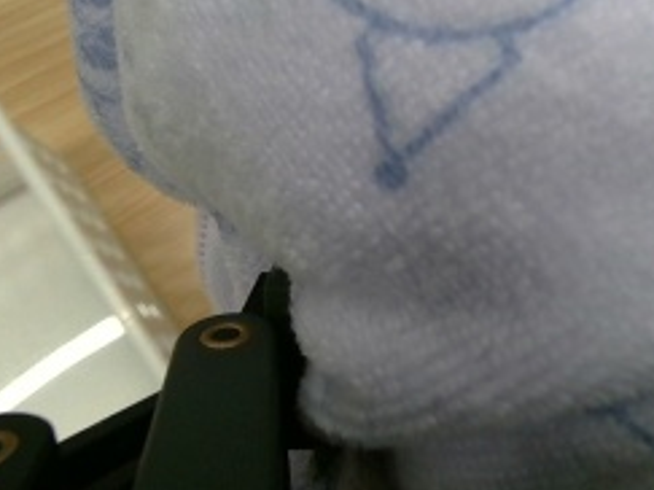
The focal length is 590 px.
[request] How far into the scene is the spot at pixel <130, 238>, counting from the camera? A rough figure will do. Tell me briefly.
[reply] About 28 cm.
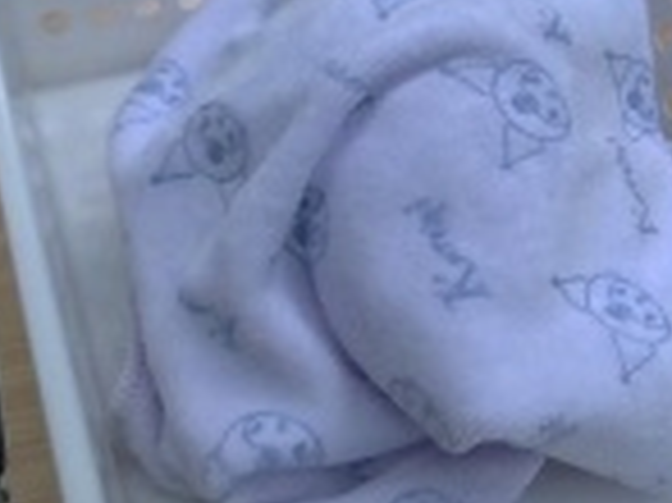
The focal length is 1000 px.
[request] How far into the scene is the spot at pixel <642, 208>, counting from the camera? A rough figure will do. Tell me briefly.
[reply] About 23 cm.
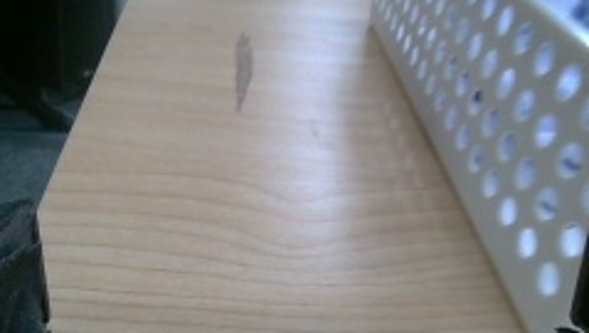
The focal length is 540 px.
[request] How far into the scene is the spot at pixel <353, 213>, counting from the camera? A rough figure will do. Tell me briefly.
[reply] About 20 cm.
